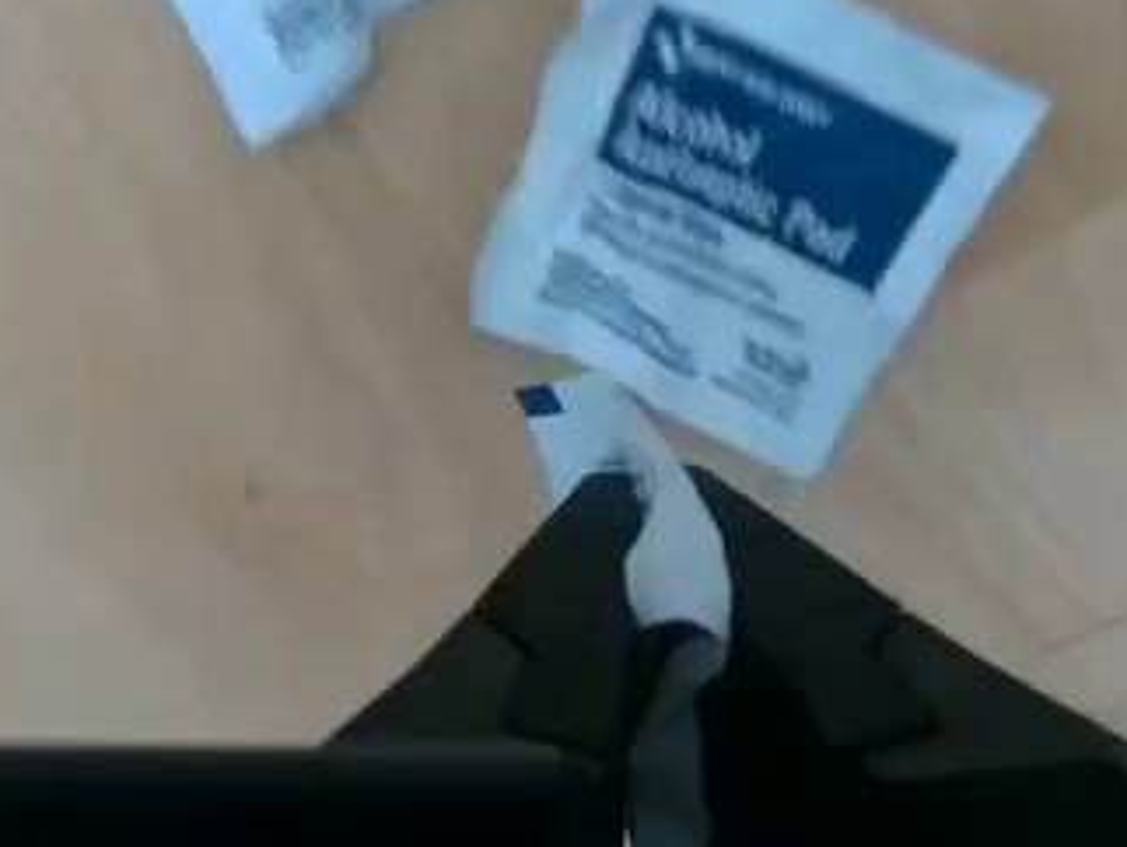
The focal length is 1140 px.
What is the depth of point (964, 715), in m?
0.060
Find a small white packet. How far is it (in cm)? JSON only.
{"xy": [778, 152], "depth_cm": 12.1}
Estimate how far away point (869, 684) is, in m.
0.064
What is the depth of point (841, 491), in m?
0.131
